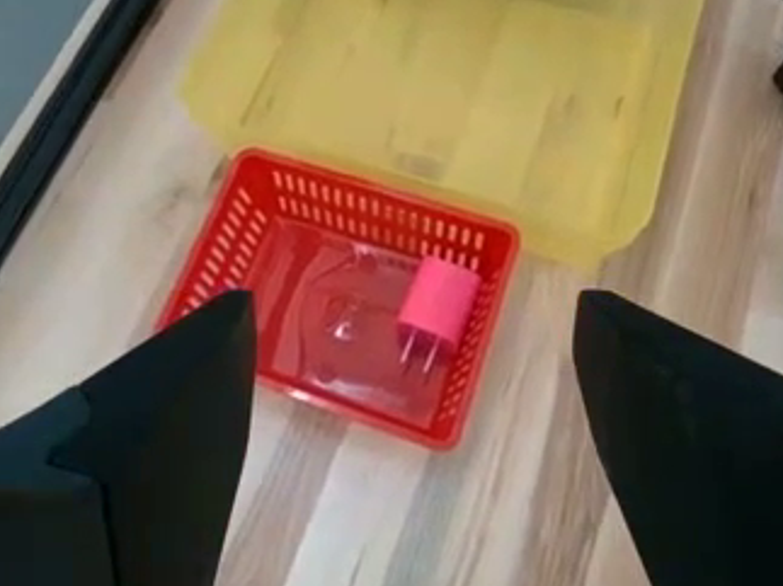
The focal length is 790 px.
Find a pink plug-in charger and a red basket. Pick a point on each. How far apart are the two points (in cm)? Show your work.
Pink plug-in charger: pixel (444, 289), depth ≈ 39.8 cm
Red basket: pixel (313, 240), depth ≈ 44.8 cm
Difference in the image plane ≈ 7.2 cm
Depth difference = 44.8 − 39.8 = 5.0 cm
Straight-line distance = √(difference in the image plane² + depth difference²) = √(7.2² + 5.0²) = 8.8 cm
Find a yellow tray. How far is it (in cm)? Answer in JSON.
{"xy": [449, 42], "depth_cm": 50.4}
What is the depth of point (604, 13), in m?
0.498
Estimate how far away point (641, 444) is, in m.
0.088
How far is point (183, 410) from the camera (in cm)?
7.5
